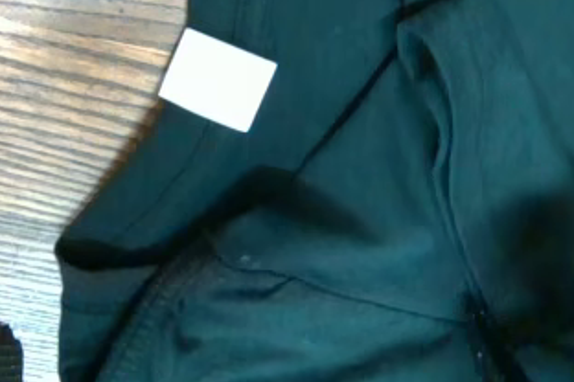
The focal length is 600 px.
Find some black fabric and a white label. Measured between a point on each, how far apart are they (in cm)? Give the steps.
Black fabric: pixel (560, 0), depth ≈ 22.2 cm
White label: pixel (218, 78), depth ≈ 21.6 cm
Difference across the image ≈ 13.0 cm
Depth difference = 22.2 − 21.6 = 0.6 cm
Distance = √(difference across the image² + depth difference²) = √(13.0² + 0.6²) = 13.0 cm
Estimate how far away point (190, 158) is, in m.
0.224
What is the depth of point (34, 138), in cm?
21.9
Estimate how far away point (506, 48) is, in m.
0.224
